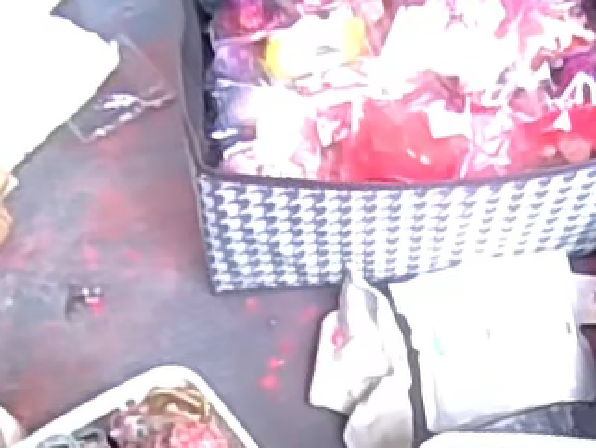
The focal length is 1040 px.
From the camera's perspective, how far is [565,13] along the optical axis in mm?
1003

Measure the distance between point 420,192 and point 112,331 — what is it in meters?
0.326

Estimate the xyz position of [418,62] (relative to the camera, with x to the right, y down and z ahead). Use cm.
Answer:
(10.9, -14.3, 93.7)

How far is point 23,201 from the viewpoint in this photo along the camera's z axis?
1069mm

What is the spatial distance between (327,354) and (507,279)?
176mm

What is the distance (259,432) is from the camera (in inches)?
35.21

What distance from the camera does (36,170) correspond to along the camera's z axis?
109.3cm

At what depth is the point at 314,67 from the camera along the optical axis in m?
0.946

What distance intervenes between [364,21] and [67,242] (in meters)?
0.352

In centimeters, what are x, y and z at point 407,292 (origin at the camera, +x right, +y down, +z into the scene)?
(9.9, 6.1, 92.3)

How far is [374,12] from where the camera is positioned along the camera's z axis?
0.997 metres

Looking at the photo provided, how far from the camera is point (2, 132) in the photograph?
1110 mm

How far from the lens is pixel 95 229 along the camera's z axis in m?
1.043

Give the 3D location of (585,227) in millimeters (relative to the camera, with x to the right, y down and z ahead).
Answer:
(261, 2, 920)

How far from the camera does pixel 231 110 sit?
3.130 feet
